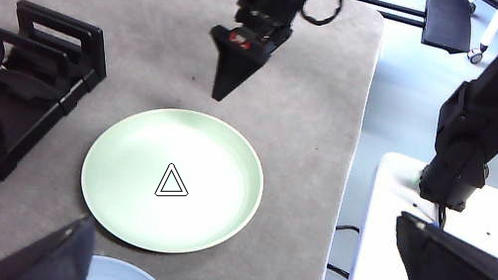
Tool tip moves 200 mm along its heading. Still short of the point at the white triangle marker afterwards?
yes

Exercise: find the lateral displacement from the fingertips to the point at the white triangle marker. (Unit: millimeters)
87 mm to the left, roughly.

